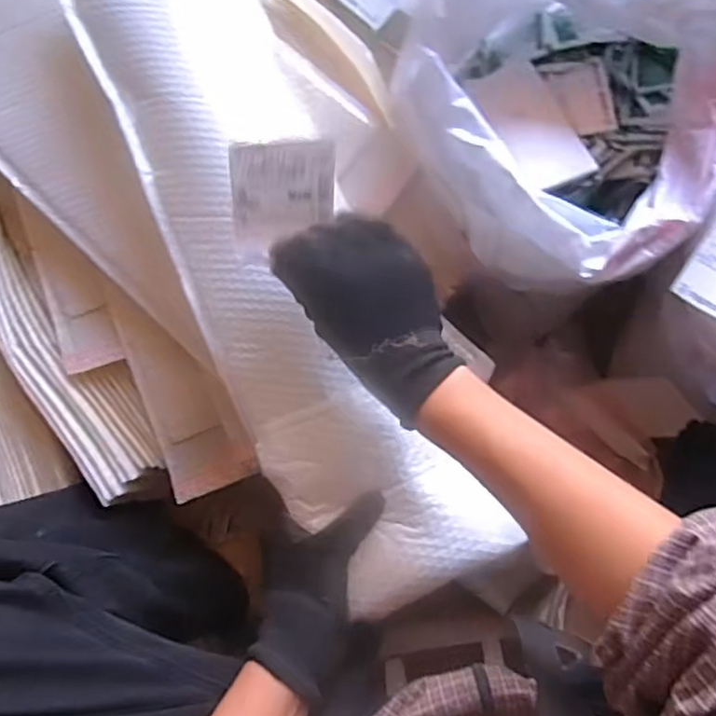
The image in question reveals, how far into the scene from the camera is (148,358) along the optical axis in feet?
2.080

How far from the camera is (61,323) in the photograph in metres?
0.649

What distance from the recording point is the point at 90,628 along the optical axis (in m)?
0.440

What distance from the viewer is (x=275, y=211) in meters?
0.494

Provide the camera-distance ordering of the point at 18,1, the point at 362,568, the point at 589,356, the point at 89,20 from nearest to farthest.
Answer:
the point at 362,568
the point at 89,20
the point at 18,1
the point at 589,356

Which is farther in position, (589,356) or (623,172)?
(589,356)

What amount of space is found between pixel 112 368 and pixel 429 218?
33.4 centimetres

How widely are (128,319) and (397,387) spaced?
12.99 inches

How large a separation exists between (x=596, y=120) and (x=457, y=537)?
38.5 cm

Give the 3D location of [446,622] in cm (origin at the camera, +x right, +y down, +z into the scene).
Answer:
(10.0, 29.4, 74.4)

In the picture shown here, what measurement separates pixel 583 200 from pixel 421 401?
0.979 ft

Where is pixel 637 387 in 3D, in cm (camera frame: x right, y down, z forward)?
(30.1, 3.1, 70.4)

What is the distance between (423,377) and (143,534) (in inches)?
13.14

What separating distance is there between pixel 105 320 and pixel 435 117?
361mm

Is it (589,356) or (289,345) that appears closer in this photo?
(289,345)

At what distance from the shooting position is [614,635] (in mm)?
335

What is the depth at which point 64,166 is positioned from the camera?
0.634 meters

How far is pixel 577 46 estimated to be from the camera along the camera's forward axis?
0.596 m

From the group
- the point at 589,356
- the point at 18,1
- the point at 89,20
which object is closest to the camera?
the point at 89,20

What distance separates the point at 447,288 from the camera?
61.8 cm

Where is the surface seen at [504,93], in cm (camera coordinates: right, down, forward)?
(13.6, -24.4, 60.2)

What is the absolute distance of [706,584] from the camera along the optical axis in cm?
31.2

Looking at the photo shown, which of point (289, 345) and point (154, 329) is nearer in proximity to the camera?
point (289, 345)
